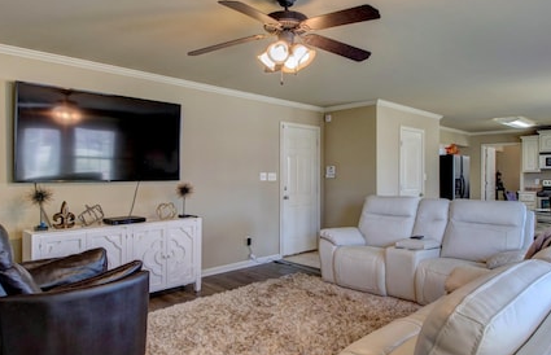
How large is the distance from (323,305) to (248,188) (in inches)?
85.6

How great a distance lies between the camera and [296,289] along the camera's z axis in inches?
162

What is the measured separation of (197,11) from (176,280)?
2.69 meters

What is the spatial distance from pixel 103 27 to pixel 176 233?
208 centimetres

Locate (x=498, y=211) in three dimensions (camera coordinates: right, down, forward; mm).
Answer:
(2144, 330, 3645)

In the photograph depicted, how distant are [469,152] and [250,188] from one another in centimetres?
661

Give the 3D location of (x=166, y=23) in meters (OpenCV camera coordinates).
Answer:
(-0.81, -1.15, 2.93)

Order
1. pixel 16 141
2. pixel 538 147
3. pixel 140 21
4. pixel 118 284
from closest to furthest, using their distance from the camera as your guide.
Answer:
pixel 118 284 → pixel 140 21 → pixel 16 141 → pixel 538 147

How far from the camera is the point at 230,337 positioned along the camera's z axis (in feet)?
9.73

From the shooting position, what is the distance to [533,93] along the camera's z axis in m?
5.08

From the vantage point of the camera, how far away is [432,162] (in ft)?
22.8

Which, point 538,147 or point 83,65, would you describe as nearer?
point 83,65

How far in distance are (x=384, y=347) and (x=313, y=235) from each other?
4493 millimetres

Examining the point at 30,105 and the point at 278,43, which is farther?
the point at 30,105

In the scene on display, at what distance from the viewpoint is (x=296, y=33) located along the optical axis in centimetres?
252

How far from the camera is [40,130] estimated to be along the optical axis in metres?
3.61

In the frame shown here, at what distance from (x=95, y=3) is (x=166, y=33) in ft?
1.99

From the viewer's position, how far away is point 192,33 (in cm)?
310

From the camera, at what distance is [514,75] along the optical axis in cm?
420

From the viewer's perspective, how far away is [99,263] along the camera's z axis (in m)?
3.02

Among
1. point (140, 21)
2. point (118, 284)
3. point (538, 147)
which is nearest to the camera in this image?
point (118, 284)

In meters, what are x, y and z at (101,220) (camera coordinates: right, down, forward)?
(-1.74, 0.44, 3.96)

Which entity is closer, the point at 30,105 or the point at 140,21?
the point at 140,21
